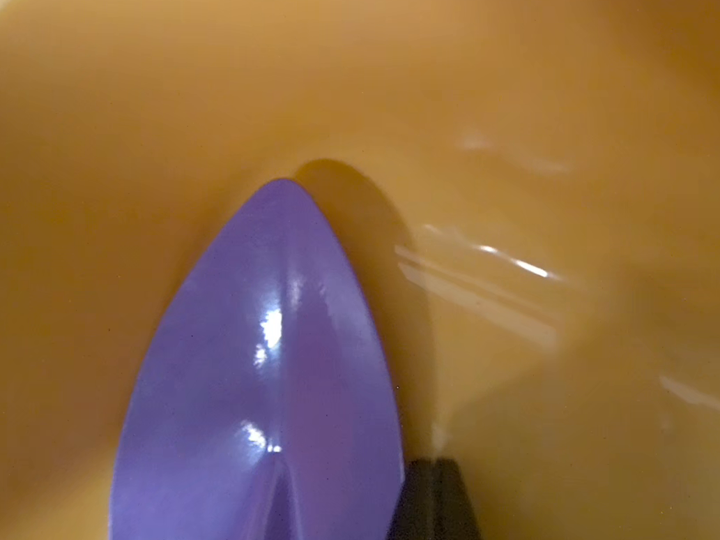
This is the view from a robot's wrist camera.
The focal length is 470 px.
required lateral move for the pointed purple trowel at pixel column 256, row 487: Left.
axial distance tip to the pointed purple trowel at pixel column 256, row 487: 0.009 metres.
